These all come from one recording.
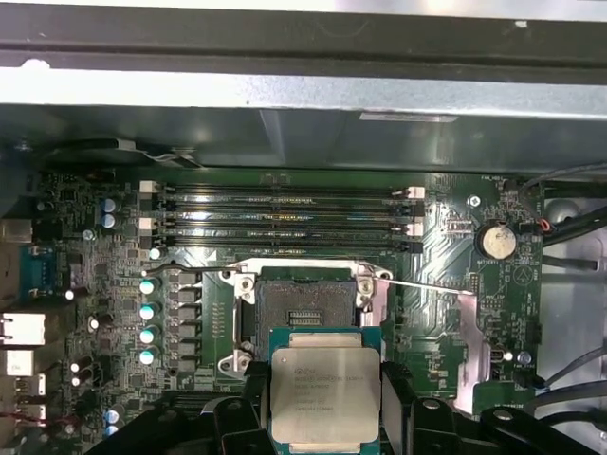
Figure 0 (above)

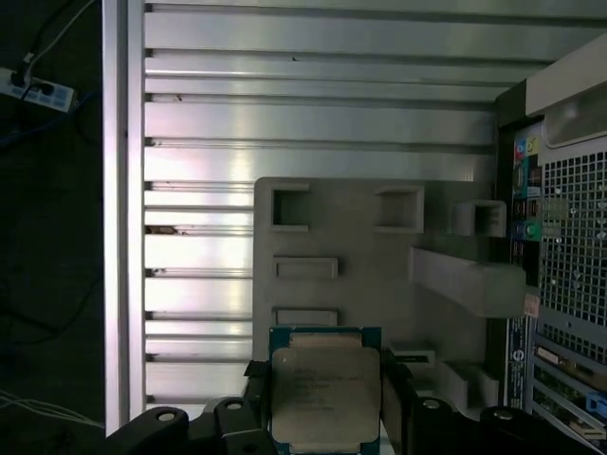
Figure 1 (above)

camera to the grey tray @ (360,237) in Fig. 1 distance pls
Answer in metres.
0.339 metres.

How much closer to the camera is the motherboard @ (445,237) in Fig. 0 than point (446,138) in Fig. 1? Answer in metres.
0.115 metres.

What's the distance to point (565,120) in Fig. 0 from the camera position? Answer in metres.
0.078 metres.

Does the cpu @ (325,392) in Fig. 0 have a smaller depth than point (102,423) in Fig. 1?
Yes.

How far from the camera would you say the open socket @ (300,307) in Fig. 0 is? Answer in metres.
0.224 metres.

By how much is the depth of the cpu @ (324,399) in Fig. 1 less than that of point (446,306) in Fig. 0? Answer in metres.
0.088 metres.

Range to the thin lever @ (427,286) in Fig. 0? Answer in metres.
0.227 metres.

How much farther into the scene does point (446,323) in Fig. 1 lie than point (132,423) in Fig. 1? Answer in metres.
0.248 metres.

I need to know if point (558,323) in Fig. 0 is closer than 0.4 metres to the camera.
Yes.

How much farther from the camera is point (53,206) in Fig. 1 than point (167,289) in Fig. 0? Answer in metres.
0.898 metres.

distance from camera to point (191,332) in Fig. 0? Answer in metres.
0.220 metres.

